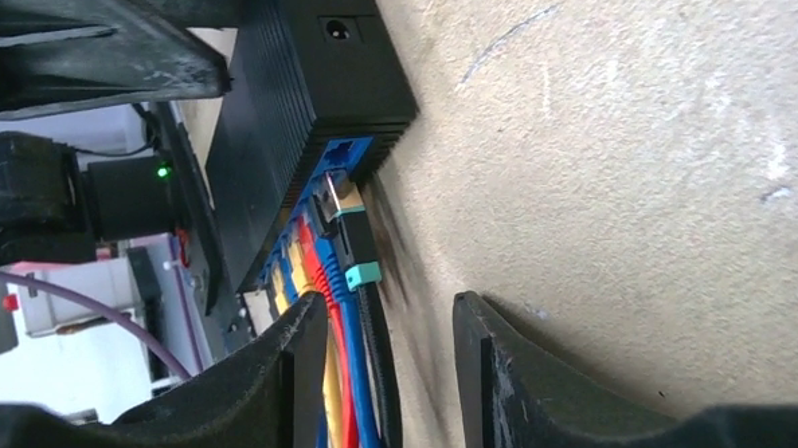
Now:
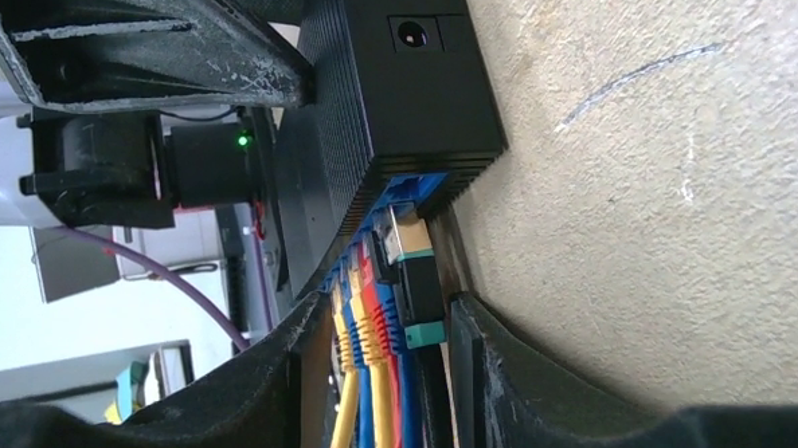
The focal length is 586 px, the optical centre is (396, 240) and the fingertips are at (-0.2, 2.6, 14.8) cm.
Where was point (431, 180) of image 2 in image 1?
[360, 145]
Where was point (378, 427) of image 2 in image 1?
[325, 378]
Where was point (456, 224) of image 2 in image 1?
[382, 189]
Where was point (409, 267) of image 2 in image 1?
[346, 220]
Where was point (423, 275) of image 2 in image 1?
[359, 226]
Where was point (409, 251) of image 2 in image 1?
[345, 207]
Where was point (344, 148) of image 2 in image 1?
[290, 126]
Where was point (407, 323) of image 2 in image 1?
[347, 268]
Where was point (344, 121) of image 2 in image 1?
[289, 103]
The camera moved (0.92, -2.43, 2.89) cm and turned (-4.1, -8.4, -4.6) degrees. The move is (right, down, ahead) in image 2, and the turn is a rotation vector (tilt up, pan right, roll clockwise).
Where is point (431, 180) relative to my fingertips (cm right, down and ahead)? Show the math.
Match in image 1: (360, 145)
Lens distortion: small
Corrected for the turn = (360, 145) rotated by (4.1, 8.4, 4.6) degrees = (456, 102)
Disparity in y = 102 - 180 = -78 px
Pixels from centre = 102 - 240 = -138 px
Depth = (focal length * move down - pixels from centre * move ahead) / disparity = (586 * (-2.43) - (-138) * 2.89) / (-78) = (-1423.98 - (-398.82)) / (-78) = -1025.16 / (-78) = 13.1 cm
Right of the camera = (x - centre x) * depth / focal length = (431 - 396) * 13.1 / 586 = 0.8 cm
Down from the camera = (y - centre y) * depth / focal length = (180 - 240) * 13.1 / 586 = -1.3 cm
Offset = (right, down, depth) - fingertips = (0.8, -1.3, 13.1) - (-0.2, 2.6, 14.8) = (1.0, -3.9, -1.7) cm
Between the fingers? no
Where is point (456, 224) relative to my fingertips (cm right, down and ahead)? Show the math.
Match in image 1: (382, 189)
Lens distortion: small
Corrected for the turn = (382, 189) rotated by (4.1, 8.4, 4.6) degrees = (474, 148)
Disparity in y = 148 - 224 = -76 px
Pixels from centre = 148 - 240 = -92 px
Depth = (focal length * move down - pixels from centre * move ahead) / disparity = (586 * (-2.43) - (-92) * 2.89) / (-76) = (-1423.98 - (-265.88)) / (-76) = -1158.1 / (-76) = 15.2 cm
Right of the camera = (x - centre x) * depth / focal length = (456 - 396) * 15.2 / 586 = 1.6 cm
Down from the camera = (y - centre y) * depth / focal length = (224 - 240) * 15.2 / 586 = -0.4 cm
Offset = (right, down, depth) - fingertips = (1.6, -0.4, 15.2) - (-0.2, 2.6, 14.8) = (1.8, -3.0, 0.4) cm
Between the fingers? no
